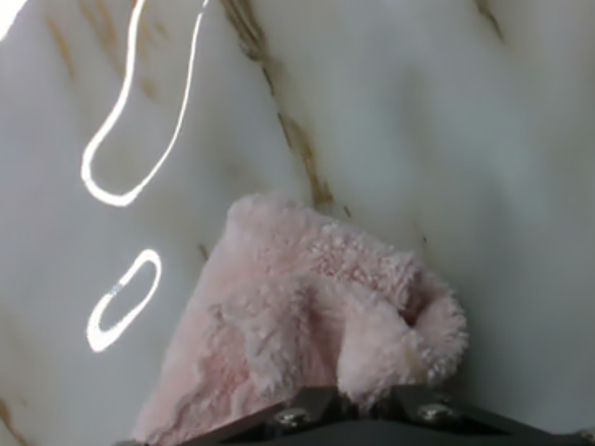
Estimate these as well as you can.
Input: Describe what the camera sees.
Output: A fluffy pink cloth lies crumpled at the gripper's dark jaws, at the bottom of the view. Under it is a glossy, pale marble-look surface with brown veins, and bright outlines of light reflect off it on the left.
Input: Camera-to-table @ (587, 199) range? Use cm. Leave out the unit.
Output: 27.2
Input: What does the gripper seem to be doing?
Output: Handling a cloth, perhaps wiping the surface
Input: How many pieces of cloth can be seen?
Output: There is one piece of cloth.
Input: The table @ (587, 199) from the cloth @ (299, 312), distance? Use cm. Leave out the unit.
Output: 13.6
